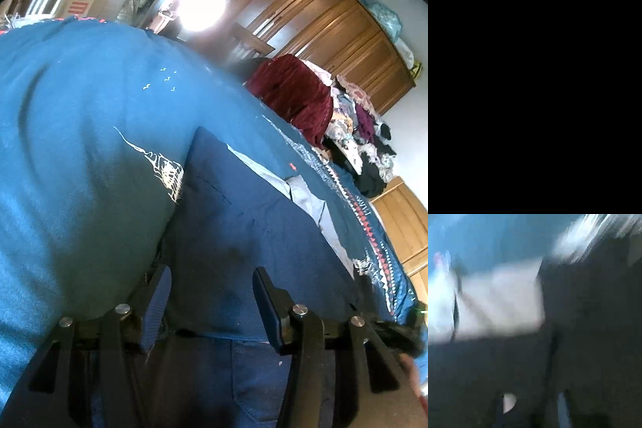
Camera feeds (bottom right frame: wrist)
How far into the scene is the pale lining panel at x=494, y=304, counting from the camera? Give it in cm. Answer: Around 24 centimetres
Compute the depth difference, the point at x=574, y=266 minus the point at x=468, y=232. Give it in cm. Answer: Around -25 centimetres
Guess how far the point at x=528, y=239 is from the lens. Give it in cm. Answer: Around 29 centimetres
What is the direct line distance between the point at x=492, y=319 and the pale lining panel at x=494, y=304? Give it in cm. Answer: Around 2 centimetres
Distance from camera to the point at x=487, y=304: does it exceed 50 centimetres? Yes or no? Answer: No
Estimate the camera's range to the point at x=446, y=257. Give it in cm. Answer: Around 45 centimetres
